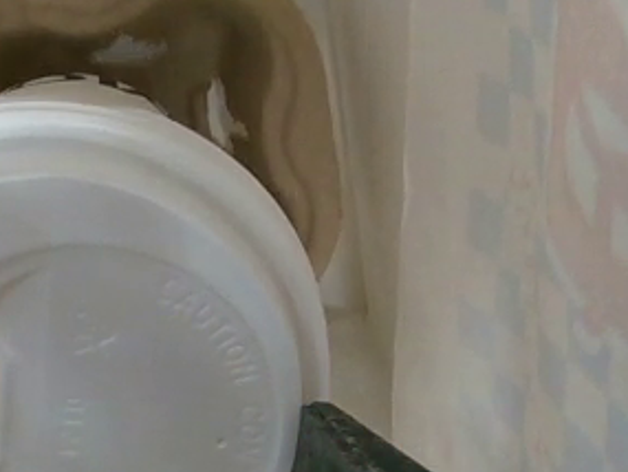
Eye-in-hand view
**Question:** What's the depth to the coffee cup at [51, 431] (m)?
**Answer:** About 0.137 m.

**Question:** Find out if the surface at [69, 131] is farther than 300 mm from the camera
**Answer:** No.

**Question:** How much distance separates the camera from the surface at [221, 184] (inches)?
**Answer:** About 5.3 in.

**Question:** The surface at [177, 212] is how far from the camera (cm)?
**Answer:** About 12.9 cm.

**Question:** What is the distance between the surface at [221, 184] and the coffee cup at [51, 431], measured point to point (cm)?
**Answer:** About 4.4 cm.

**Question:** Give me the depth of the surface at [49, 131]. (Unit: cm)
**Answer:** About 12.7 cm.

